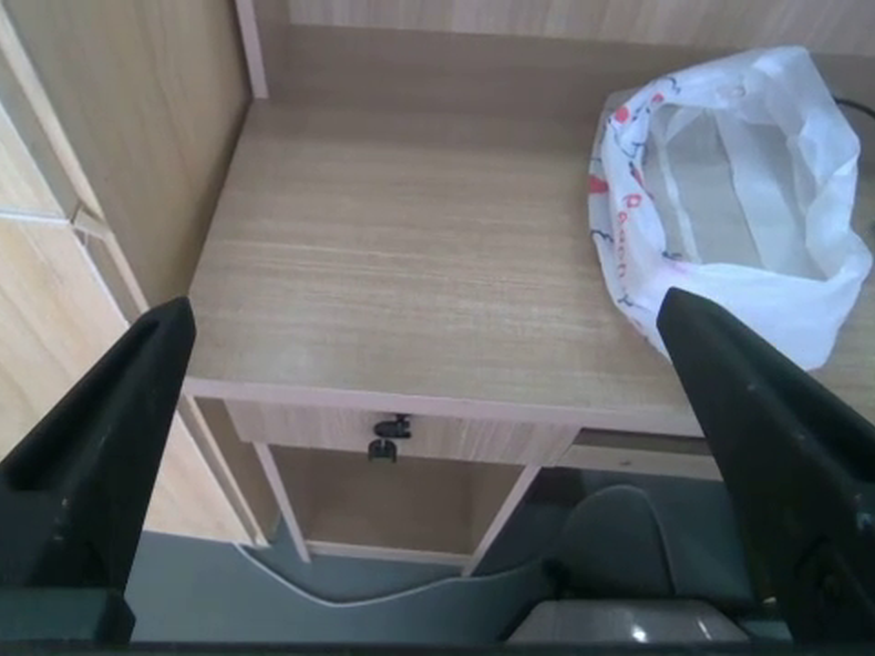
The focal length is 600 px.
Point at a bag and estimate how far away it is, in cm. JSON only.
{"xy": [724, 183], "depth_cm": 55.6}
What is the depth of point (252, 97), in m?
0.617
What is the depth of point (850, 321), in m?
0.480
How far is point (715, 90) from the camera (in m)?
0.553
